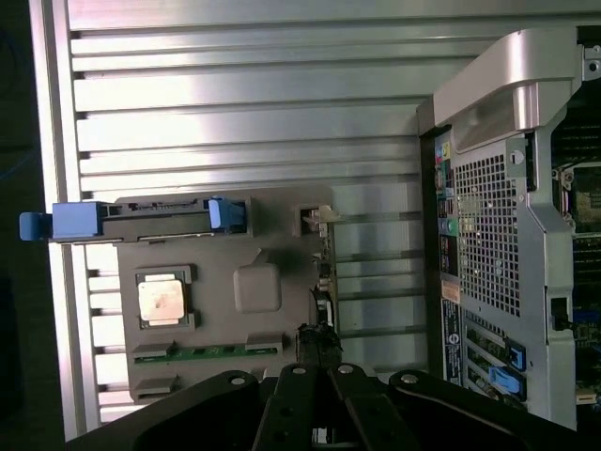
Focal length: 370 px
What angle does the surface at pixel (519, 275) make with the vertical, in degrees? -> Around 2 degrees.
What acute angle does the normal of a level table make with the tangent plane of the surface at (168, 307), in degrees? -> Around 89 degrees.
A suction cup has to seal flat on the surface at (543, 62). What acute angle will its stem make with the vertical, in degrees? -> Around 3 degrees.
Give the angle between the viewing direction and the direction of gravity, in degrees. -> Around 1 degree.
